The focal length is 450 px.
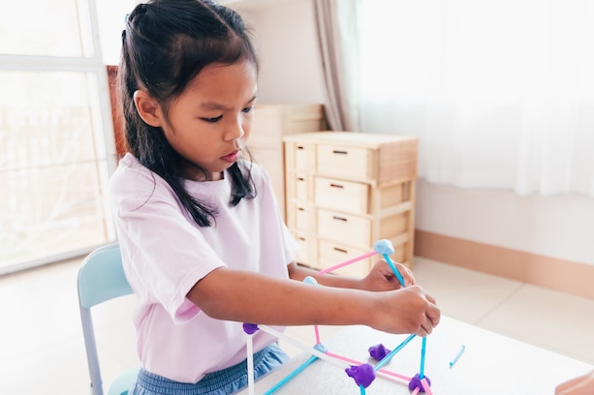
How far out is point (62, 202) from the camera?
2987 millimetres

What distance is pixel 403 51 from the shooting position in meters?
2.11

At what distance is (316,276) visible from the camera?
78 cm

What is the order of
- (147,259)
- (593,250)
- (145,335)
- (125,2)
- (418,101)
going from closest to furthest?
(147,259) < (145,335) < (593,250) < (418,101) < (125,2)

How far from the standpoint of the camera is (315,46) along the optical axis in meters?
2.41

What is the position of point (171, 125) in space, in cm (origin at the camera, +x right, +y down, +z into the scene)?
(-18, -10, 63)

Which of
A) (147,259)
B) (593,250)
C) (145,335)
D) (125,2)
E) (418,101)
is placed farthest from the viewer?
(125,2)

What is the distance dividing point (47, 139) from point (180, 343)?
8.85 feet

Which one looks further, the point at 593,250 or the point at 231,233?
the point at 593,250

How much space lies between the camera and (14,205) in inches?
108

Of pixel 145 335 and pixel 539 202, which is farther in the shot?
pixel 539 202

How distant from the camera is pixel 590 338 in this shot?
1536 millimetres

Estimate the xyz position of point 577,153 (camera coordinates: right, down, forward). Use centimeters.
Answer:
(107, -17, 171)

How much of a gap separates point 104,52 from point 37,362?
1799 millimetres

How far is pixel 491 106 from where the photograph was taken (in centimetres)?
189

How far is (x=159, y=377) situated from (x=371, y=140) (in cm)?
148

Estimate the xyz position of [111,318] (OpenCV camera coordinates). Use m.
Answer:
(-0.76, 0.50, 1.85)

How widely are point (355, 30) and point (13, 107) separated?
6.64ft

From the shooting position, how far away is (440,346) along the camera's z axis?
24.8 inches

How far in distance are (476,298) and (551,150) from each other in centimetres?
66

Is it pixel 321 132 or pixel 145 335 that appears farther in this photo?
pixel 321 132

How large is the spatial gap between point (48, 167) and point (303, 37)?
1.75 metres

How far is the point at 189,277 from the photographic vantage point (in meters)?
0.53
